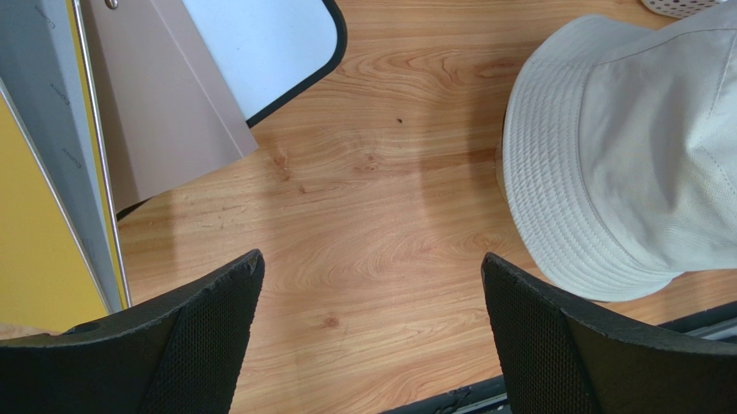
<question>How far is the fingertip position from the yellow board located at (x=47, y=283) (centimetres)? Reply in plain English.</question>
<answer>The yellow board located at (x=47, y=283) is located 23.1cm from the end effector's fingertips.</answer>
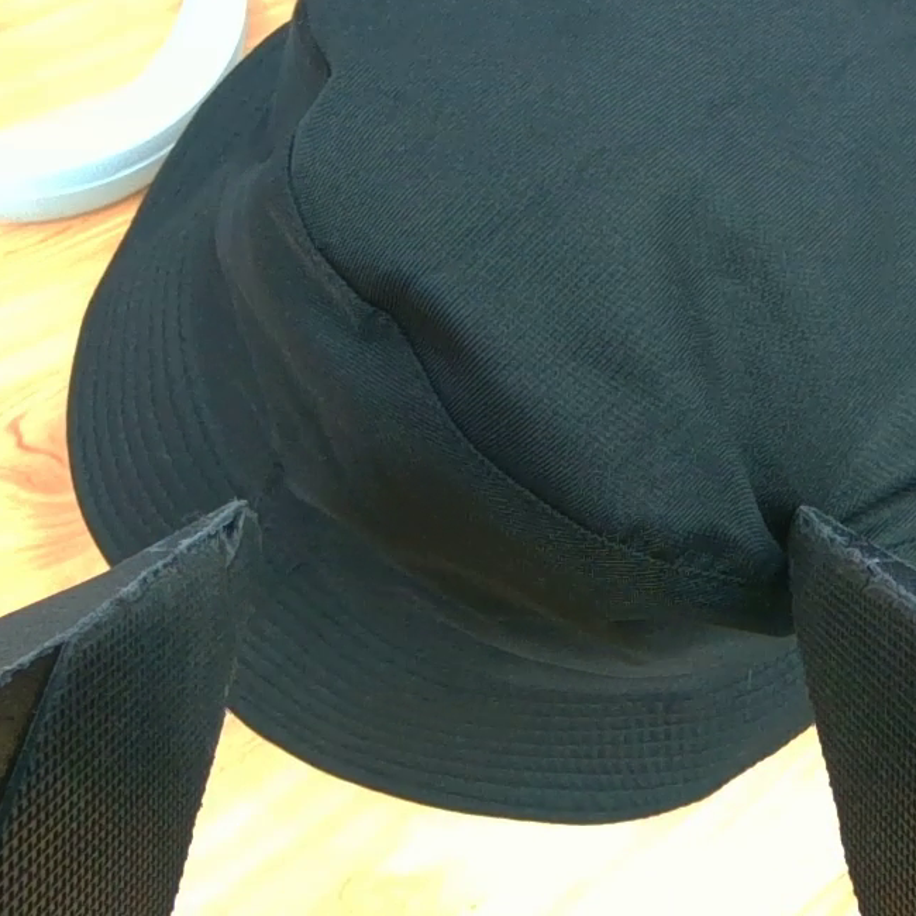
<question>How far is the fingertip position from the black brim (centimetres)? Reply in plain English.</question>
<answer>The black brim is located 9.1cm from the end effector's fingertips.</answer>
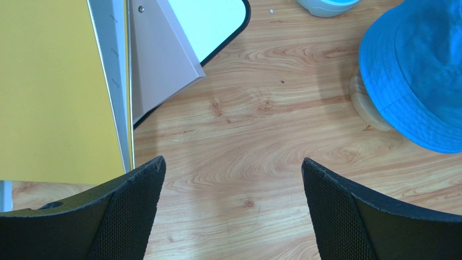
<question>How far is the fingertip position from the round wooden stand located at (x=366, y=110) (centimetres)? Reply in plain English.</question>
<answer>The round wooden stand is located 36.5cm from the end effector's fingertips.</answer>
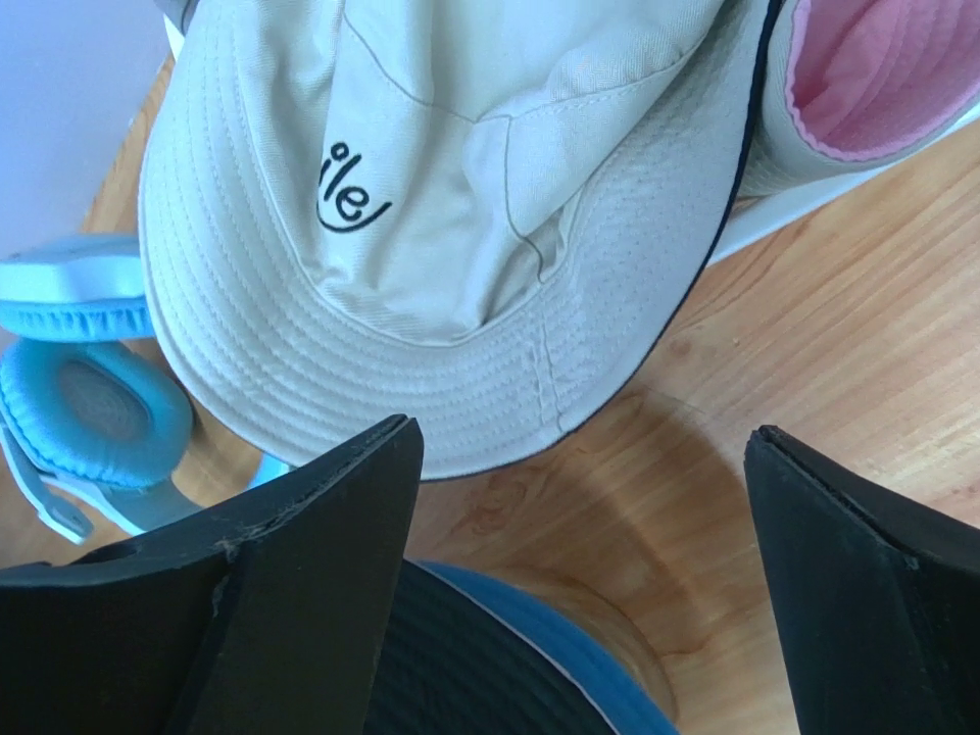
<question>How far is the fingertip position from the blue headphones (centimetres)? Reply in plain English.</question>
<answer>The blue headphones are located 38.6cm from the end effector's fingertips.</answer>
